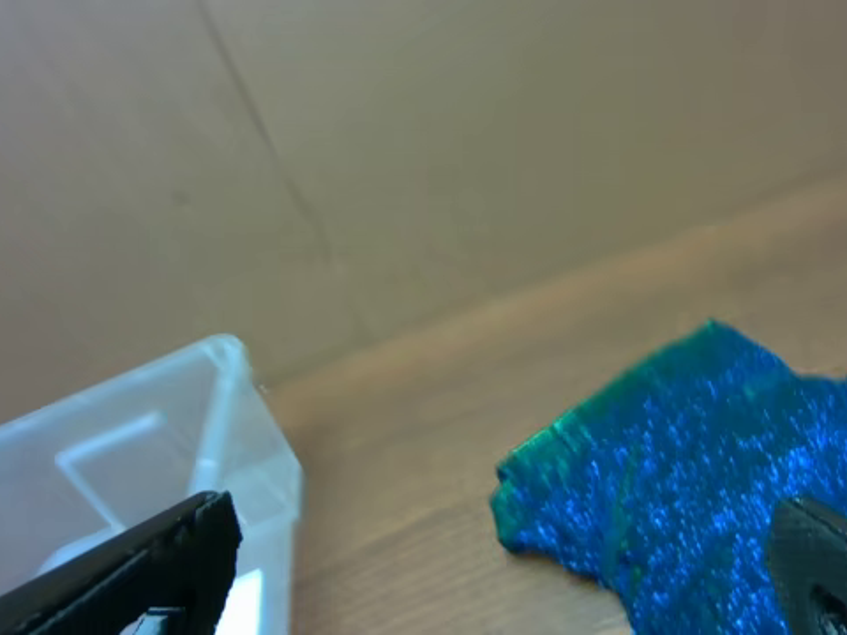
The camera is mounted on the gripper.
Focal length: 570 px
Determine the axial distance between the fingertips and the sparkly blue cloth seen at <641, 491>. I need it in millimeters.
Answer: About 198 mm
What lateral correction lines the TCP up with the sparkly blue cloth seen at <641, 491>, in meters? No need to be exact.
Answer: 0.08 m right
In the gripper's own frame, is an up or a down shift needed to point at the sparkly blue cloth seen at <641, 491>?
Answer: Down
